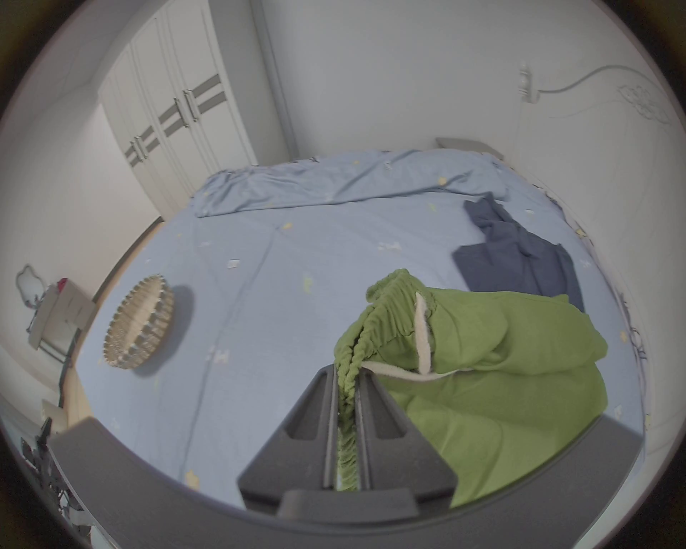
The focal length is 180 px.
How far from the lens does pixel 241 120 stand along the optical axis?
809mm

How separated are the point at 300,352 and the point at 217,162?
1.434 m

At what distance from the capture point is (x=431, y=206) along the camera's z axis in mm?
491

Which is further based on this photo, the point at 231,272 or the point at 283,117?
the point at 283,117

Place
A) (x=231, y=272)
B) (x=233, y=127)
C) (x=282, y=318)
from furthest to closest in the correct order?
(x=233, y=127) > (x=231, y=272) > (x=282, y=318)

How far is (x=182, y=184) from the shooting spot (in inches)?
46.64

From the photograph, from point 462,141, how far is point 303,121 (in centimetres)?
119.0

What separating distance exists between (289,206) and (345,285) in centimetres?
40.1

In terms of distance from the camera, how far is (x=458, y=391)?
0.641 feet

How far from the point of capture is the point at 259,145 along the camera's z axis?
100.3 cm

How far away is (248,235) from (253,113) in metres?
1.017

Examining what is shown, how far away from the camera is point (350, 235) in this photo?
0.454 meters

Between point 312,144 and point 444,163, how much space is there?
1218 millimetres

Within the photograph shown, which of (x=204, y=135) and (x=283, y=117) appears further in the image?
(x=283, y=117)

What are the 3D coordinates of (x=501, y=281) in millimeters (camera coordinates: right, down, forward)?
(309, 13, 293)

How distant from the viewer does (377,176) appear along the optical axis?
55.8 centimetres

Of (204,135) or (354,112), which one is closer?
(204,135)

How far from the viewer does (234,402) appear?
0.239m

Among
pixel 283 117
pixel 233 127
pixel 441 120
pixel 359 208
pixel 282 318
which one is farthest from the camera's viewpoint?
pixel 283 117

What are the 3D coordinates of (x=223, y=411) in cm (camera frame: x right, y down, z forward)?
(-19.7, 22.6, 23.0)

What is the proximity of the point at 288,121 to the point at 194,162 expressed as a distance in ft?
2.611

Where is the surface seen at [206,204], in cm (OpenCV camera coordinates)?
(-64.6, -33.3, 72.9)

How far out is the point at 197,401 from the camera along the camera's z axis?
0.240 m
